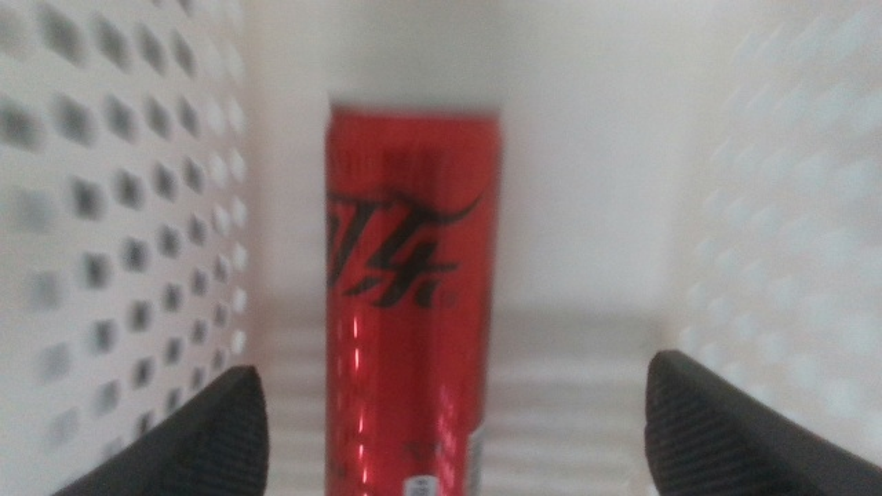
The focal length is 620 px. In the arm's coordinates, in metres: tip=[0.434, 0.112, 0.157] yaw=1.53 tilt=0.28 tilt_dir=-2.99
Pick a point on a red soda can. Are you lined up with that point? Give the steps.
Red soda can: pixel (411, 296)
Going straight down, the gripper lands at: (472, 327)
Offset right in the picture ~ -0.015 m
Offset up in the picture ~ 0.011 m
Picture right, in the arm's axes = (cos(yaw), sin(yaw)) = (cos(1.53), sin(1.53)) = (0.041, 0.999)
Picture up, in the arm's axes = (-sin(yaw), cos(yaw)) = (-0.999, 0.041)
Move = offset right * picture right + offset up * picture up = -0.015 * (0.041, 0.999) + 0.011 * (-0.999, 0.041) = (-0.012, -0.015) m
Goal = tip + move = (0.434, 0.112) + (-0.012, -0.015) = (0.422, 0.097) m
Distance to move = sqrt((-0.012)**2 + (-0.015)**2) = 0.019 m
Lined up (within 0.02 m)? 0.019 < 0.02, so yes
